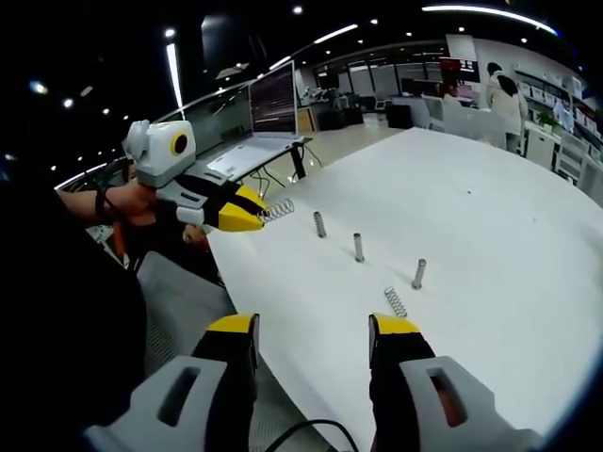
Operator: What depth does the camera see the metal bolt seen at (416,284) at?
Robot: 10.3 inches
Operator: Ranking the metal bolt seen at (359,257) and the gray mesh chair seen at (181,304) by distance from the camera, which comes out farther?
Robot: the metal bolt
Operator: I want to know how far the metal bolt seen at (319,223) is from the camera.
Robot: 15.4 inches
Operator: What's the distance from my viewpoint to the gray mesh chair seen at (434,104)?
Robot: 62.7 inches
